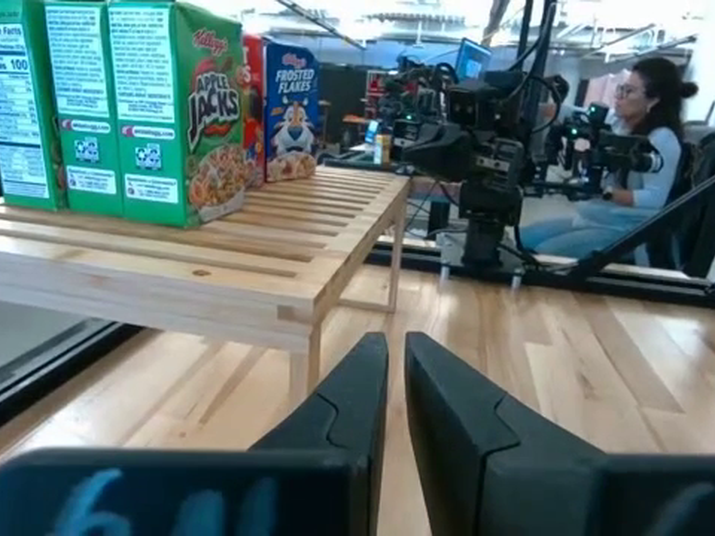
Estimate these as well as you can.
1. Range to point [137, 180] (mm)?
About 275 millimeters
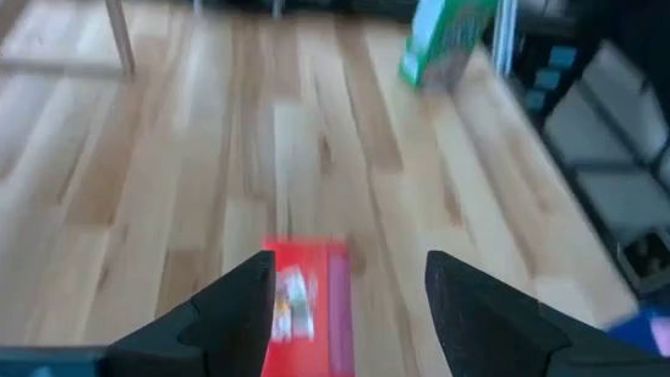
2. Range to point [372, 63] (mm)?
About 521 millimeters
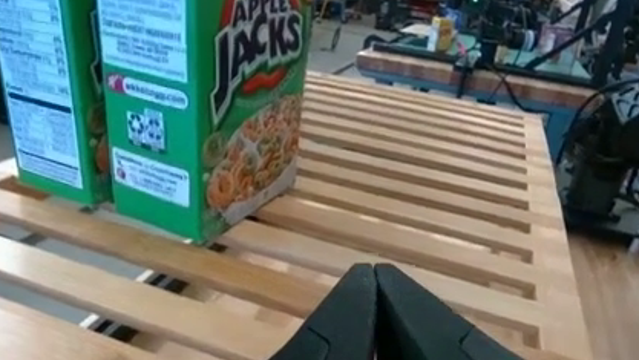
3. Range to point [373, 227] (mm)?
About 206 millimeters
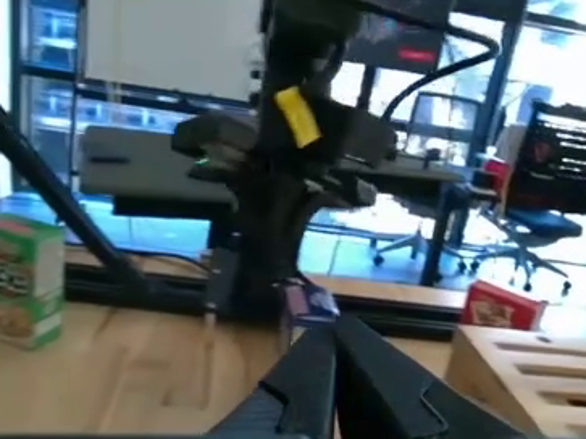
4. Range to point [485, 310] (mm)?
About 556 millimeters
